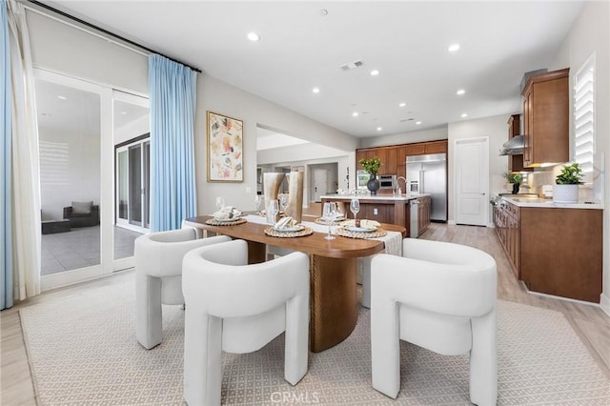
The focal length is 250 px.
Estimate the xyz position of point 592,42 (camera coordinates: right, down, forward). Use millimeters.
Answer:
(2620, -1464, 2270)

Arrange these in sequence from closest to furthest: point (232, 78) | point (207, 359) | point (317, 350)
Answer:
point (207, 359)
point (317, 350)
point (232, 78)

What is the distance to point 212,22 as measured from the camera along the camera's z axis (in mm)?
2617

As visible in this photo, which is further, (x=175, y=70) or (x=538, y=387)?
(x=175, y=70)

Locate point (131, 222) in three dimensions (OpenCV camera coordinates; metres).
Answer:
(-2.79, 0.31, 3.99)

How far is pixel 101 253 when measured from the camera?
9.53ft

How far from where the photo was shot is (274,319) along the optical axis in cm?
122

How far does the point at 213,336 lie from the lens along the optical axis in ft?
3.59

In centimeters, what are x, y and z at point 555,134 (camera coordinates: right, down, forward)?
(294, -80, 292)

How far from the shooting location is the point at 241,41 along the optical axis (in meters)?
2.96

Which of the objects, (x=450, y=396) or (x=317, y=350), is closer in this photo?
(x=450, y=396)

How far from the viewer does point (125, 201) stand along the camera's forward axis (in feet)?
12.9

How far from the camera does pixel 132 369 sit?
1429 mm

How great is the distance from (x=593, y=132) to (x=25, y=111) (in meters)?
5.23

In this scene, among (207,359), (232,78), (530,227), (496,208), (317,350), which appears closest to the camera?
(207,359)

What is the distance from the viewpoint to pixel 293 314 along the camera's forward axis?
125cm

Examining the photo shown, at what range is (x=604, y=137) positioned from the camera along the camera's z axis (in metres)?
2.10

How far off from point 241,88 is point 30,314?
12.5 feet

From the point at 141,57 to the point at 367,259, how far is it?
11.7 ft

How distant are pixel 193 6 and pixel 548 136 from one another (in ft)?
13.6

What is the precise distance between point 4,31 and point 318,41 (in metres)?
2.90

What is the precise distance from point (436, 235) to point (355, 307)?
4103mm

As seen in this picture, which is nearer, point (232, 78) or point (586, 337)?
point (586, 337)
